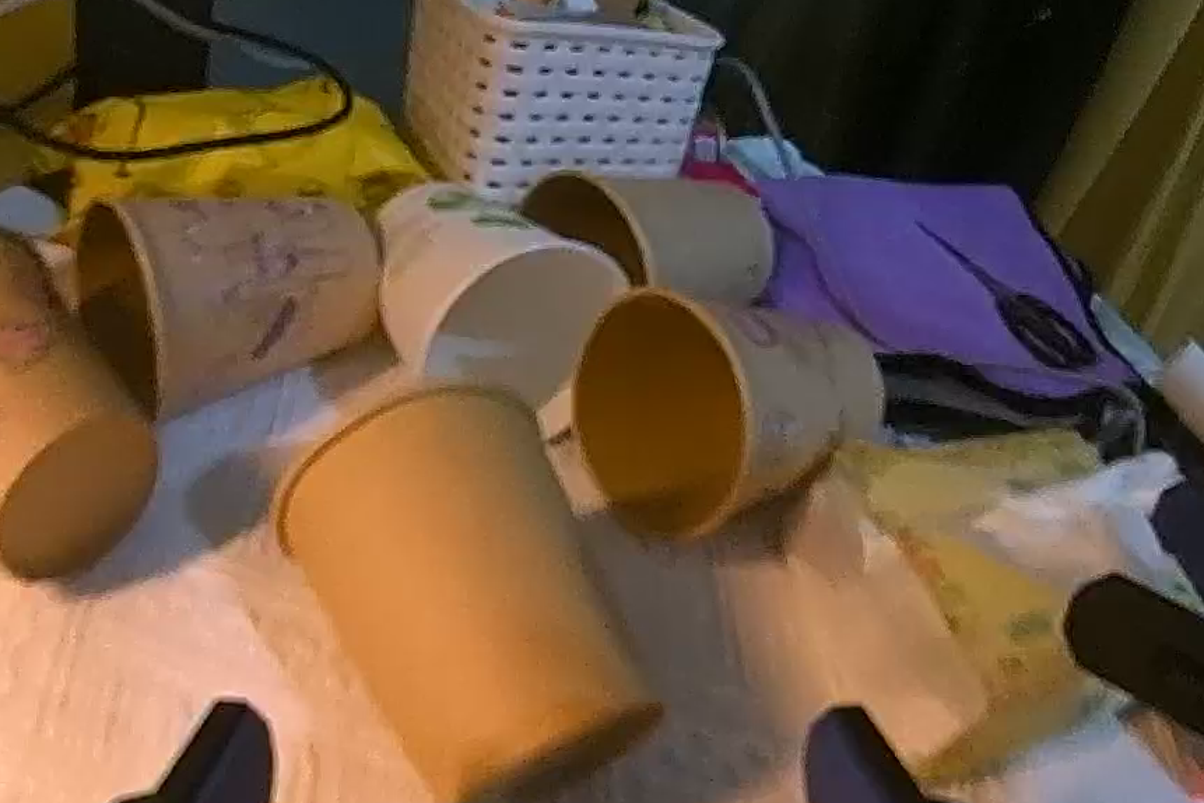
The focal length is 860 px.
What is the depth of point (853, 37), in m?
0.823
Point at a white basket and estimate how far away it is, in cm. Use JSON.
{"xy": [509, 101], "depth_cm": 27.5}
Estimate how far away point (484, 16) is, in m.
0.257
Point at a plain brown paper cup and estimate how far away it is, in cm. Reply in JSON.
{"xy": [704, 410], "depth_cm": 23.4}
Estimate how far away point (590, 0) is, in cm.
28.5
